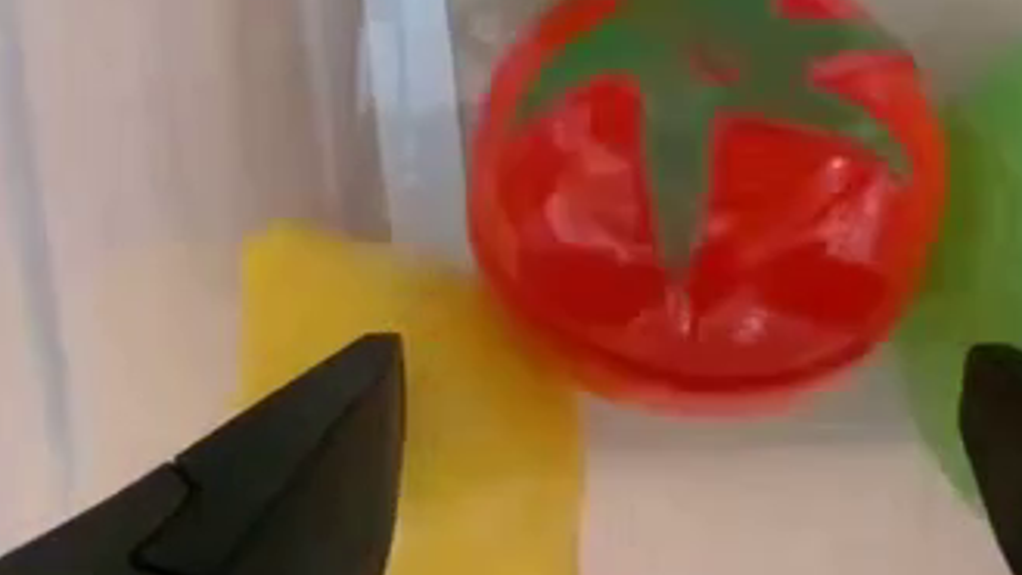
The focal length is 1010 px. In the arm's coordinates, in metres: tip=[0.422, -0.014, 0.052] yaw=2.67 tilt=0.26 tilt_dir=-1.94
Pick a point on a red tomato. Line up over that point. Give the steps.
Red tomato: pixel (703, 194)
Where the gripper would land: (682, 388)
Error right in the image ≈ 0.001 m
Error up in the image ≈ 0.023 m
Image right, in the arm's axes = (cos(yaw), sin(yaw)) = (cos(2.67), sin(2.67)) = (-0.891, 0.454)
Image up, in the arm's axes = (-sin(yaw), cos(yaw)) = (-0.454, -0.891)
Move = error right * image right + error up * image up = 0.001 * (-0.891, 0.454) + 0.023 * (-0.454, -0.891) = (-0.011, -0.020) m
New position = tip + move = (0.422, -0.014) + (-0.011, -0.020) = (0.411, -0.034) m
Distance to move = sqrt((-0.011)^2 + (-0.020)^2) = 0.023 m
Lined up already (within 0.02 m)? 0.023 >= 0.02, so no
